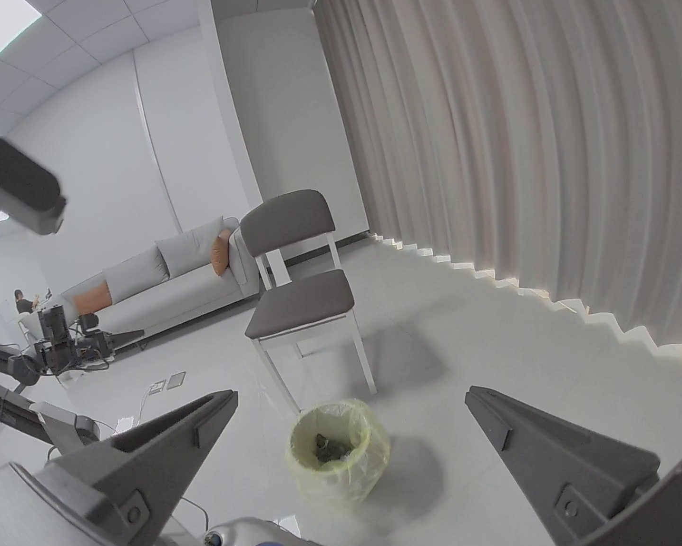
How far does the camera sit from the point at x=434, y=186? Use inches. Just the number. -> 65.2
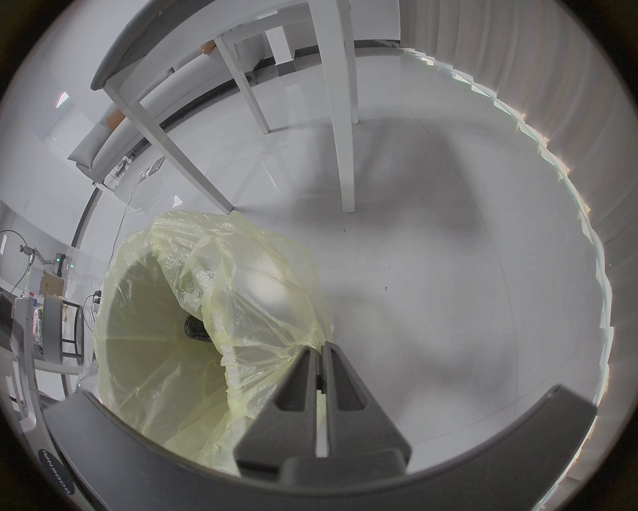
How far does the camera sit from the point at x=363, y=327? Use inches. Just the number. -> 11.3
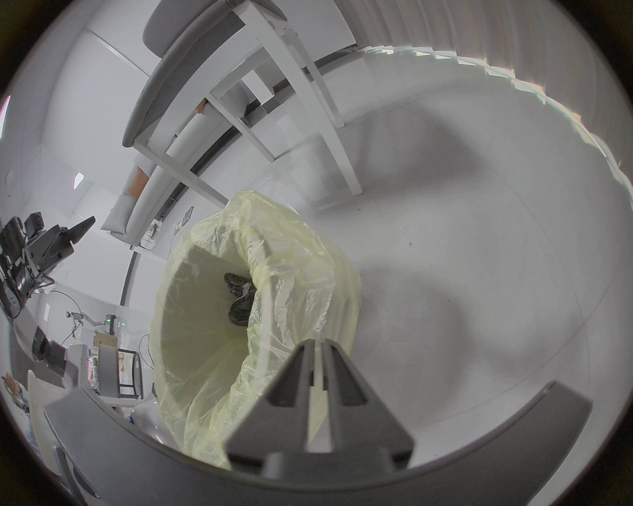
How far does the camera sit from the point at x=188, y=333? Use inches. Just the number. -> 7.8
